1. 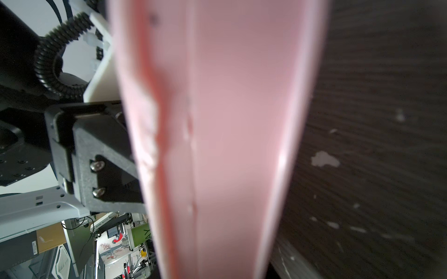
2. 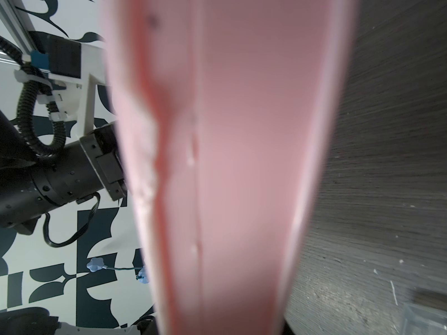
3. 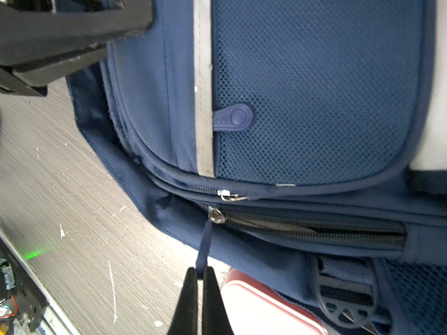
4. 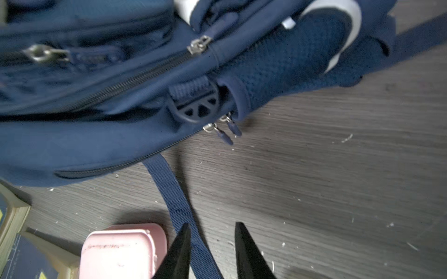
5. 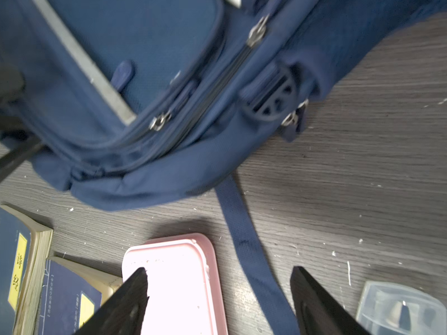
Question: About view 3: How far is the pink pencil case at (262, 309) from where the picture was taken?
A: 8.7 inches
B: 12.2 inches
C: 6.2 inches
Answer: C

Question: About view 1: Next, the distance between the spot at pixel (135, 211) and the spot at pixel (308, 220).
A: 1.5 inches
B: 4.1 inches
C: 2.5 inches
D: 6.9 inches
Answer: B

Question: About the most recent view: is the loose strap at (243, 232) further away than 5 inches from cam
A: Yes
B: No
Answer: A

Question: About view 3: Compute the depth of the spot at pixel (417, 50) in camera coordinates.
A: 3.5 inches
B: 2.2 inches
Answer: A

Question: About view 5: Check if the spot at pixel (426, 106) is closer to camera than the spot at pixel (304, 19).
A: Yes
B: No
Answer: B

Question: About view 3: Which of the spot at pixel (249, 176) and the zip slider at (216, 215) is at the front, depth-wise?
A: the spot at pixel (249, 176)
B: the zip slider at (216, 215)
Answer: A

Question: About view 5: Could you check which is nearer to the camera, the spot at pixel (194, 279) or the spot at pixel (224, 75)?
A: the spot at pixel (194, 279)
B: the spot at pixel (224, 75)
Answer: B

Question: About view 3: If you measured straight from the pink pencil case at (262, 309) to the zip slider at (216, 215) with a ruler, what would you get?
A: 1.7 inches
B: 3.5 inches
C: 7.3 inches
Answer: B

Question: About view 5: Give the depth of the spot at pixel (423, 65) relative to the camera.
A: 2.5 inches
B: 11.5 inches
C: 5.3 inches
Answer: C

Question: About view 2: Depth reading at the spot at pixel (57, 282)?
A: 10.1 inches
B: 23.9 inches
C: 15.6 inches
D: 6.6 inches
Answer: B

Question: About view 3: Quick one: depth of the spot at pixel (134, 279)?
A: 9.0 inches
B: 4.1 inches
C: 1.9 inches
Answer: A

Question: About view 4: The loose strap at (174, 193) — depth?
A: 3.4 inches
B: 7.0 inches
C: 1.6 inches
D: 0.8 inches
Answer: B

